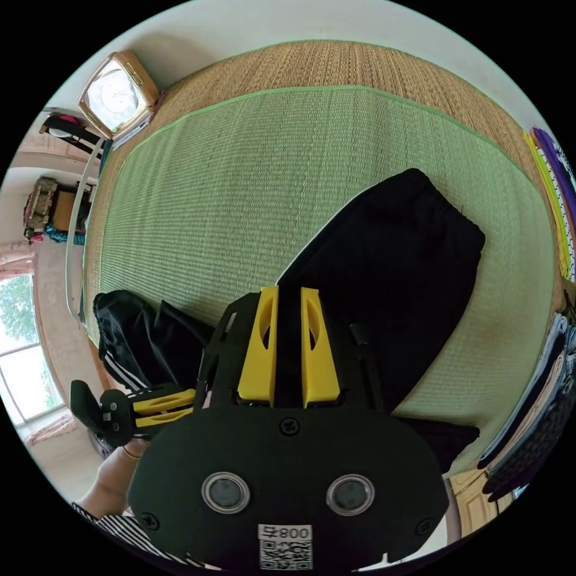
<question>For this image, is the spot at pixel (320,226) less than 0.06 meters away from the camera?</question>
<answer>No.</answer>
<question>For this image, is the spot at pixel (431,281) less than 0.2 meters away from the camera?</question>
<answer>Yes.</answer>
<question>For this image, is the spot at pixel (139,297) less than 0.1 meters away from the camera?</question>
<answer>No.</answer>
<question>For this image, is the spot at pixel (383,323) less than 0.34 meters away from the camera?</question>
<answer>Yes.</answer>
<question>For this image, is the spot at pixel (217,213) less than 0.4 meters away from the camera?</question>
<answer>Yes.</answer>
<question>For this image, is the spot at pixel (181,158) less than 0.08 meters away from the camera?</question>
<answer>No.</answer>
